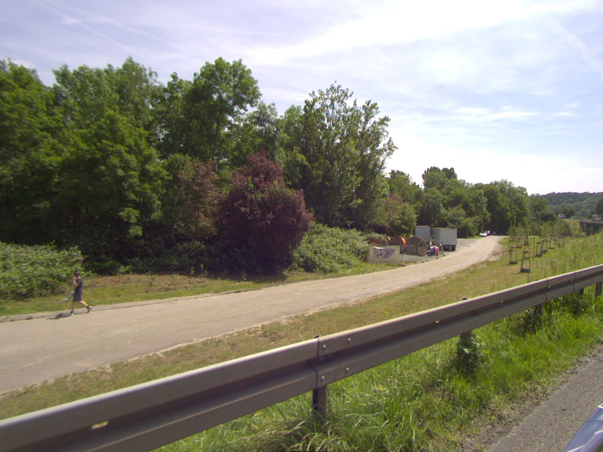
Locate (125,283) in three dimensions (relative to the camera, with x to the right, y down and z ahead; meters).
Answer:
(-10.04, 3.18, 21.67)

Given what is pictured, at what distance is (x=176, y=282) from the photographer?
22.5 metres

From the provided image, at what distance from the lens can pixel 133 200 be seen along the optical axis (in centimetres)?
2610

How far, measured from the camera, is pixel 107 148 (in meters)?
23.4

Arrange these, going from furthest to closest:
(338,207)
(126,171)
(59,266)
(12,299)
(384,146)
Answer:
1. (384,146)
2. (338,207)
3. (126,171)
4. (59,266)
5. (12,299)

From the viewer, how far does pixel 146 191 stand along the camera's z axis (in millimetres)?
27418

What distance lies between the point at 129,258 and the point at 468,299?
73.5 feet

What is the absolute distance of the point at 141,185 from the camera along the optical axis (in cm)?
2641

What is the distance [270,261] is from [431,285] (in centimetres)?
1188

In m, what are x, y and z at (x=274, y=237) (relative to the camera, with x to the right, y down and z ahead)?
(-1.91, 0.74, 26.54)

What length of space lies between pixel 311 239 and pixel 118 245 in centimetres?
1601

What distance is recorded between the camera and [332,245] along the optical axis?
36.6 meters

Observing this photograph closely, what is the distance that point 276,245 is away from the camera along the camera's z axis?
26410 millimetres

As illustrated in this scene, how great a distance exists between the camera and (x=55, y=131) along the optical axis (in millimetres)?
33301

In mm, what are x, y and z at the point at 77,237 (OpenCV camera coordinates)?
(-14770, 749, 24995)

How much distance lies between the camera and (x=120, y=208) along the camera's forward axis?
2405 centimetres

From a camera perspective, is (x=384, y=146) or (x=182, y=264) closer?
(x=182, y=264)

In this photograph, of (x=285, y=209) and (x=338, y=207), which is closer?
(x=285, y=209)

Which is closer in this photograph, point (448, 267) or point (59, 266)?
point (59, 266)

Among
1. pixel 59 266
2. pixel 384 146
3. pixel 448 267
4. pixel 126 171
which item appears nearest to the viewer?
pixel 59 266

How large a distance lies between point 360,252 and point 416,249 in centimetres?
1431

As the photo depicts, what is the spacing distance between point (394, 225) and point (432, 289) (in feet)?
128

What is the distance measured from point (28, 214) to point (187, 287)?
42.6ft
